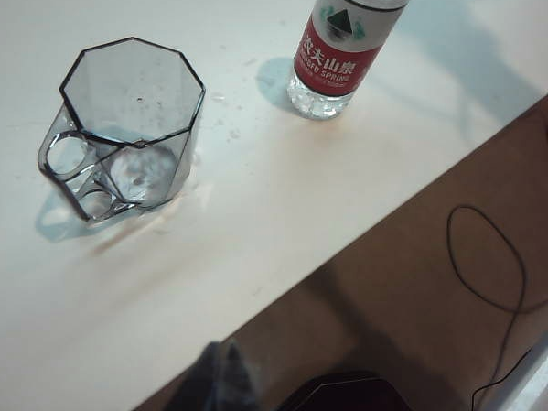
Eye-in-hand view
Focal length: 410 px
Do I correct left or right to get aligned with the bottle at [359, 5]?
Right.

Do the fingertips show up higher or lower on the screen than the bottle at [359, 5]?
In the photo, the fingertips appear lower than the bottle at [359, 5].

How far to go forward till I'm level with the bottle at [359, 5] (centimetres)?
The bottle at [359, 5] is 24.7 centimetres ahead.

